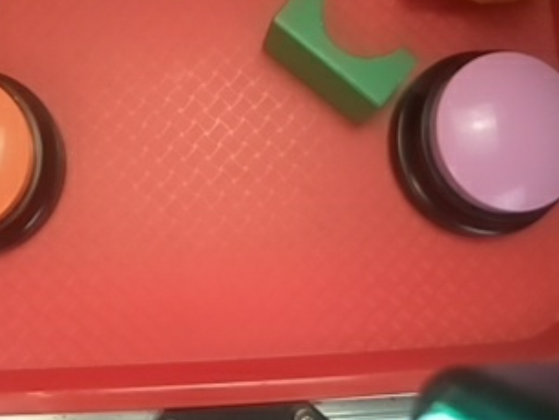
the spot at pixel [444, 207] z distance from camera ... 28.2 cm
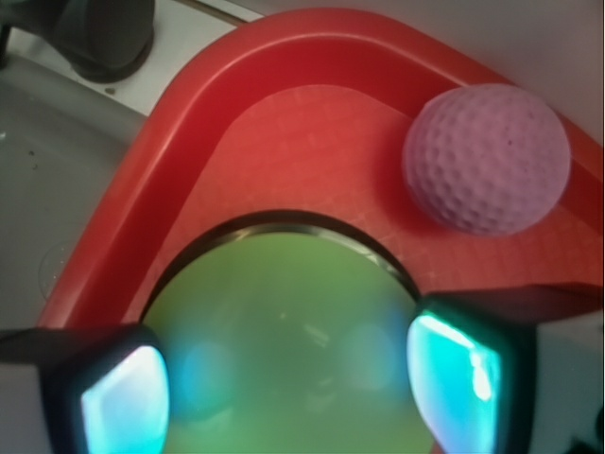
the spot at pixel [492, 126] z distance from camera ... 6.3 cm
